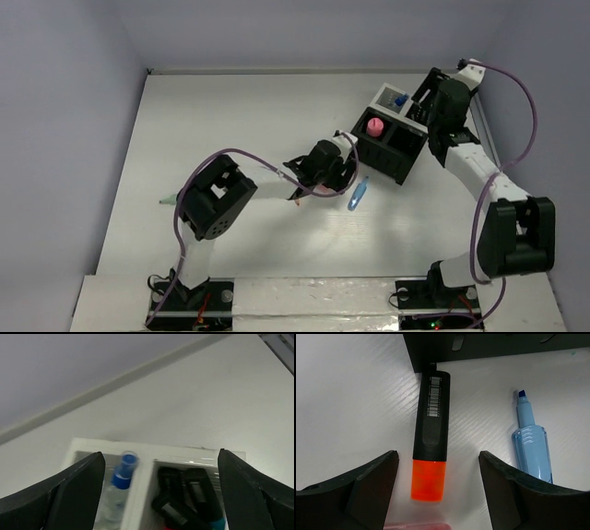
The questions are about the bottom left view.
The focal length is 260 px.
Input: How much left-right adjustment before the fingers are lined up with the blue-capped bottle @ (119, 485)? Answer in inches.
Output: left 1.8
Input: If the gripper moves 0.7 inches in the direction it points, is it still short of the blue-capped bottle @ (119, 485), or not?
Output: Yes
